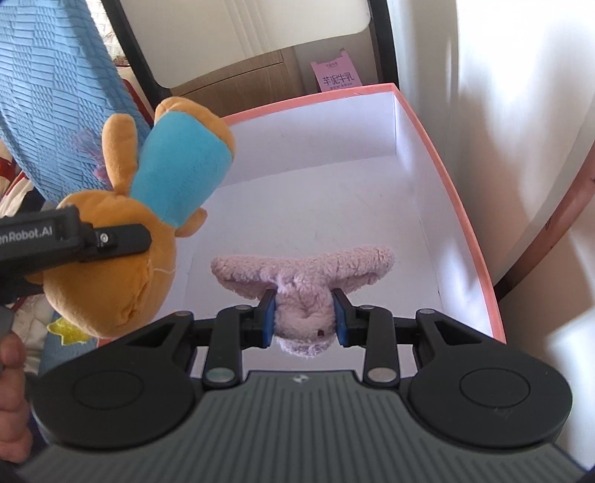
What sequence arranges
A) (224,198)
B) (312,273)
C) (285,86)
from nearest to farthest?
(312,273)
(224,198)
(285,86)

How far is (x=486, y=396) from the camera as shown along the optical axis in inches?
1.62

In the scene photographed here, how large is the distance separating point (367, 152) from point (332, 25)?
0.17 meters

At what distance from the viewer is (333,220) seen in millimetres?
318

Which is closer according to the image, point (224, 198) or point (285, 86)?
point (224, 198)

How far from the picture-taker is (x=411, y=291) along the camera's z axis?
24.1 cm

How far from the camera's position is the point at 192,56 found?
0.854 feet

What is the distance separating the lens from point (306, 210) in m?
0.34

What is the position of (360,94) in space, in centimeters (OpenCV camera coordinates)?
(6.4, -16.1, 28.5)

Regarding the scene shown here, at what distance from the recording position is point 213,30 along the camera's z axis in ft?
0.78

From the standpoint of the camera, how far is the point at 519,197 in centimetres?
21.7

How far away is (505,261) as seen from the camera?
10.12 inches

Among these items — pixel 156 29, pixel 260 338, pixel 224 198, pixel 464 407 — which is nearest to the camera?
pixel 464 407

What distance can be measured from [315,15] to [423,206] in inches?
9.80

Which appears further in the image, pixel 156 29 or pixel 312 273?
pixel 156 29

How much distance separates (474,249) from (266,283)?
13.9 centimetres

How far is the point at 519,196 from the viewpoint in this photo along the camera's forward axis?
0.711ft

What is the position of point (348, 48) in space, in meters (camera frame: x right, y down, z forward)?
(0.164, -0.693, 0.845)

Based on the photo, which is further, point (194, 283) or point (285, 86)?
point (285, 86)

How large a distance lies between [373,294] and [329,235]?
8.8cm

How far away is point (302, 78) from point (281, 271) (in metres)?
0.74

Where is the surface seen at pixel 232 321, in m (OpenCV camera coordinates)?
(-0.024, 0.029, 0.084)

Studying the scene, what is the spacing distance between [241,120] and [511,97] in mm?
323
